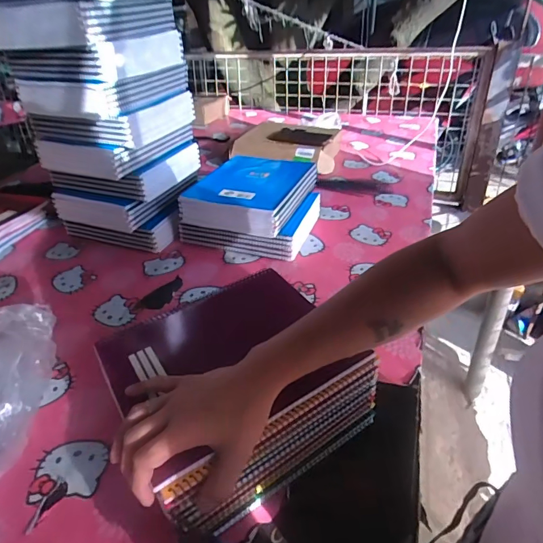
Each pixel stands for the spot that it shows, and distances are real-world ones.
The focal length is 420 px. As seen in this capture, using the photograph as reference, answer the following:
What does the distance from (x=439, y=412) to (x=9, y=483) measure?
4.882ft

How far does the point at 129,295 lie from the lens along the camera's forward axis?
76.3 cm

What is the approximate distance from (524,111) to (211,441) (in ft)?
6.138

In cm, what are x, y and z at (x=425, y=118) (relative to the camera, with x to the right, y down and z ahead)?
(64.9, -64.8, 172.9)

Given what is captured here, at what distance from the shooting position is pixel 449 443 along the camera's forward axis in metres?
1.504

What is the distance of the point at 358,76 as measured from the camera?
1.889 m

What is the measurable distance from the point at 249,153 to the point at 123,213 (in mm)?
544

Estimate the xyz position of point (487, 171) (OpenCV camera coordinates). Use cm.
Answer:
(92.5, -43.5, 178.0)

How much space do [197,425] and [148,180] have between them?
576 millimetres

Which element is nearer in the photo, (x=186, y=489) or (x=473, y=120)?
(x=186, y=489)

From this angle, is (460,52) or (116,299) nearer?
(116,299)

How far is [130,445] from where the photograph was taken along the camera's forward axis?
36.4 cm

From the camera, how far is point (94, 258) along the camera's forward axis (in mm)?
877

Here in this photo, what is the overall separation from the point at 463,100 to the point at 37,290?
1715 millimetres

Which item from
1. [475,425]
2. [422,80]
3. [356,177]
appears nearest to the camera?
[356,177]

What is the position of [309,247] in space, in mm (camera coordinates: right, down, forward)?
(79, -52, 871)

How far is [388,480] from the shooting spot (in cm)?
48.5

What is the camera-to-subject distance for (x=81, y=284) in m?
0.794

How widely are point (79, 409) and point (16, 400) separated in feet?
0.253

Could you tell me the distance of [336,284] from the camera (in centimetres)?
77.1

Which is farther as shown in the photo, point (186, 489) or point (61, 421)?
point (61, 421)

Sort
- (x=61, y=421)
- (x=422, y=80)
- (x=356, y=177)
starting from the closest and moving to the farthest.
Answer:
(x=61, y=421) < (x=356, y=177) < (x=422, y=80)

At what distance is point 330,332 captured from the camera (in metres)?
0.404
